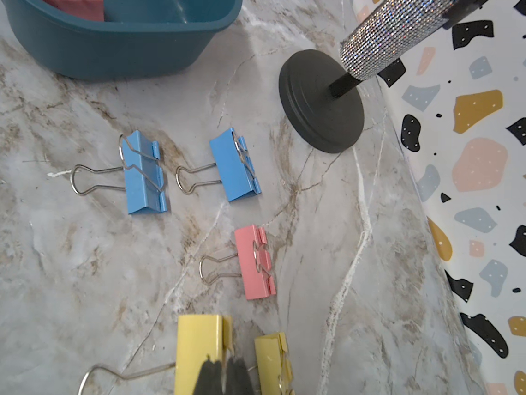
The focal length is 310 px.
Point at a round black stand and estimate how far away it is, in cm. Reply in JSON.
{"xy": [325, 117], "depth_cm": 31.7}
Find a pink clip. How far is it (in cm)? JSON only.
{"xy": [76, 2], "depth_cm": 21.6}
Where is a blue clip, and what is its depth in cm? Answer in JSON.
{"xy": [233, 161], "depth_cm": 24.6}
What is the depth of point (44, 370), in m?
0.170
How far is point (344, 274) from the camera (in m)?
0.297
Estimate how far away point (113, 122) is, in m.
0.228
